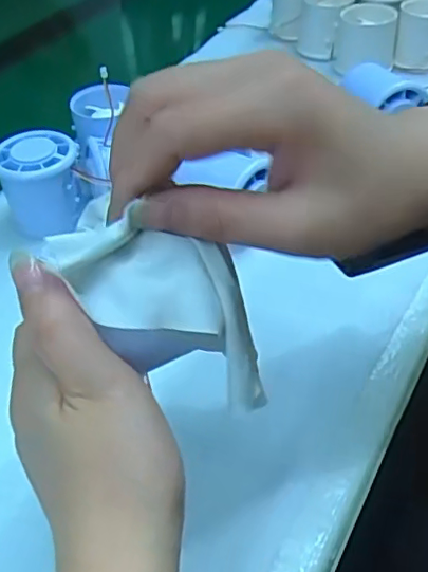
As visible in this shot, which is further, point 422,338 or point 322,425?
point 422,338

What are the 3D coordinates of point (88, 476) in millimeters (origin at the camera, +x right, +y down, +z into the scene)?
(-37, 56, 178)

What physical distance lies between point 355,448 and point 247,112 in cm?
20.3

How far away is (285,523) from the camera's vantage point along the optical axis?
27.9 cm

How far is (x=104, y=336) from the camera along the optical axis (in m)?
0.195

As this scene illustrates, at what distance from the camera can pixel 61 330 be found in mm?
184

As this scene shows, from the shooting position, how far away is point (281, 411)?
318 millimetres

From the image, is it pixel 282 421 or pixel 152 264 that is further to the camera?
pixel 282 421

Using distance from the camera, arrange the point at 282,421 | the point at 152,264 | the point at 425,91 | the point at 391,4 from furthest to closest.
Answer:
the point at 391,4 → the point at 425,91 → the point at 282,421 → the point at 152,264

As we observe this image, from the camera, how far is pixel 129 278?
0.644 ft

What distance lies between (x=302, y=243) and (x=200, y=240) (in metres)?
0.033

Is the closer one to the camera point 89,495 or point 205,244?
point 89,495

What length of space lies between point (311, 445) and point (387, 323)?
9.2cm

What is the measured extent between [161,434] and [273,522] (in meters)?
0.120

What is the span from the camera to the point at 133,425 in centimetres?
18.2

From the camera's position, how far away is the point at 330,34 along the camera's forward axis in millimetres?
595

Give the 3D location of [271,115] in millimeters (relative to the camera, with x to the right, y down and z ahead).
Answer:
(17, -49, 177)

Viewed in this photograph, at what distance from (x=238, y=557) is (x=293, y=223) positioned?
0.518ft

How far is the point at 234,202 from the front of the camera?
19.2 centimetres

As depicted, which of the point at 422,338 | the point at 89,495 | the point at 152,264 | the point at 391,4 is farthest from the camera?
the point at 391,4

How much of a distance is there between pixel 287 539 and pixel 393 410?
9.9 centimetres

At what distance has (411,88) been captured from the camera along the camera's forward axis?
18.05 inches

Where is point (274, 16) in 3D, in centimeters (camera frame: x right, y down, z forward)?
(6.2, -28.0, 63.3)
